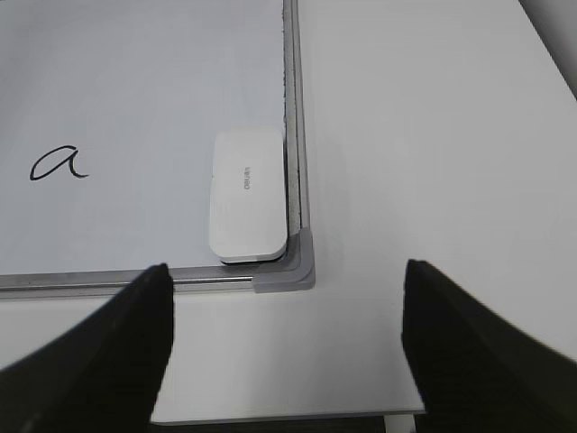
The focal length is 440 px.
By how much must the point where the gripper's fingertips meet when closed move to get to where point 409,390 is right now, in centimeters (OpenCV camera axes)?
(8.1, 10.2, 17.7)

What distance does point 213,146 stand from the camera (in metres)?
0.425

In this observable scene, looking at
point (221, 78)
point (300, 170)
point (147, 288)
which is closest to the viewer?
point (147, 288)

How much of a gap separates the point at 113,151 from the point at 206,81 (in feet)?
0.409

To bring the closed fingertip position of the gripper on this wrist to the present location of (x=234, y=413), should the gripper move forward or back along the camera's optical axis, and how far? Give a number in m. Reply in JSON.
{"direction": "forward", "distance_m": 0.175}

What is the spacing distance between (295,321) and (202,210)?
0.127 meters

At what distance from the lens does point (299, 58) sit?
499 millimetres

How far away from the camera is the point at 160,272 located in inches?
4.33

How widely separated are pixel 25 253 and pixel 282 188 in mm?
220

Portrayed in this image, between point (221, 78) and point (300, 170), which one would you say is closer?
point (300, 170)

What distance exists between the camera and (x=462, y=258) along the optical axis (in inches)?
13.82

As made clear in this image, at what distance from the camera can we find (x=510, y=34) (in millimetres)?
504

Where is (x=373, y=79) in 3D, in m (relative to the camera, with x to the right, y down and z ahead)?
(0.089, -0.128, 0.474)

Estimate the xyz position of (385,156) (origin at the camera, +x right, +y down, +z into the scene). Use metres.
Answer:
(0.089, -0.041, 0.414)

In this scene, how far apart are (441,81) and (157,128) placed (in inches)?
11.71

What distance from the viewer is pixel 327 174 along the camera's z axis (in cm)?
40.5

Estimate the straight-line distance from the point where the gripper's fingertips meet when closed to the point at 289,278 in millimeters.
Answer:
221

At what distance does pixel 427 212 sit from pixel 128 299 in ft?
1.046

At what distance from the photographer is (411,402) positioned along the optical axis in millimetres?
293

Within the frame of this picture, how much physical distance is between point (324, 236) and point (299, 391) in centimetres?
12.2

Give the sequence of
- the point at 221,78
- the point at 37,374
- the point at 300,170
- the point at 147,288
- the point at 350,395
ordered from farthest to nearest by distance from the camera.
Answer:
the point at 221,78
the point at 300,170
the point at 350,395
the point at 147,288
the point at 37,374

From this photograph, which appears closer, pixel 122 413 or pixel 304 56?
pixel 122 413

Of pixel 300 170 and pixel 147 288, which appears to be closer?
pixel 147 288

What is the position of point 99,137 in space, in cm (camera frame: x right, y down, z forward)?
(-19.0, -6.2, 44.2)

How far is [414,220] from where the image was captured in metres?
0.373

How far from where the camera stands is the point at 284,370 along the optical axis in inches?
12.19

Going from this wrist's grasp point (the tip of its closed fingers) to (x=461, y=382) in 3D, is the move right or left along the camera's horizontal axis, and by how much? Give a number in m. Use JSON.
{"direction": "right", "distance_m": 0.034}
